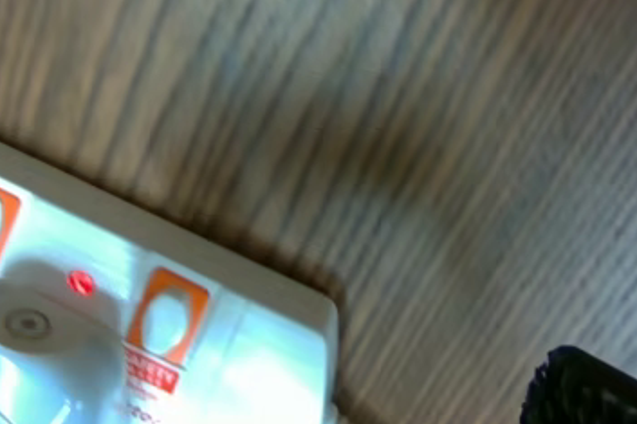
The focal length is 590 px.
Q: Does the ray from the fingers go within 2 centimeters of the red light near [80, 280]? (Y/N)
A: N
